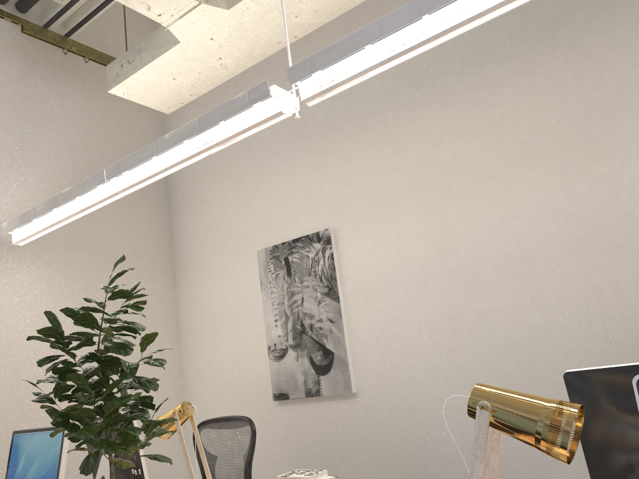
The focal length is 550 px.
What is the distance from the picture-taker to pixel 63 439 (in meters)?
2.38

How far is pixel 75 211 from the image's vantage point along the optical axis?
3250 millimetres

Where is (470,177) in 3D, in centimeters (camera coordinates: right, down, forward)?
(96, -45, 350)

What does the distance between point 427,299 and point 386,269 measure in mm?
370

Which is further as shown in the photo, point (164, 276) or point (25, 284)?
point (164, 276)

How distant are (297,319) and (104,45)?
3.16m

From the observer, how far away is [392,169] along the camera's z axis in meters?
3.84

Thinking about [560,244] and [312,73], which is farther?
[560,244]

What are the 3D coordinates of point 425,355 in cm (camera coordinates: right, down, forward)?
(68, 69, 356)

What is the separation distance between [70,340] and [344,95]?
2831 mm

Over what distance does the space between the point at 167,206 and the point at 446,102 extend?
2836 millimetres

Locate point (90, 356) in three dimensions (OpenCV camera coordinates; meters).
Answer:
(-0.77, 0.37, 1.87)

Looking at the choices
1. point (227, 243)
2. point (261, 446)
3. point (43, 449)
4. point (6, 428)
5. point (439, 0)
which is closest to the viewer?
point (439, 0)

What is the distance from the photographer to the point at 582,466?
2.96m

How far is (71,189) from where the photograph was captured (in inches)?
124

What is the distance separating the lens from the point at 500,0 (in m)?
1.82

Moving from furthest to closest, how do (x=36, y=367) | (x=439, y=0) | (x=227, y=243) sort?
(x=227, y=243)
(x=36, y=367)
(x=439, y=0)

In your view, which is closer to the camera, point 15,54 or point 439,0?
point 439,0

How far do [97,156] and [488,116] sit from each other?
3.23 metres

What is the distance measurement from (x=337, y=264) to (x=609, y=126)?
193 cm

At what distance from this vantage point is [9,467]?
8.51ft

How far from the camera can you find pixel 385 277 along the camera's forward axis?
3.79 meters

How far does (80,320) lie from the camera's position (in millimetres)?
1868
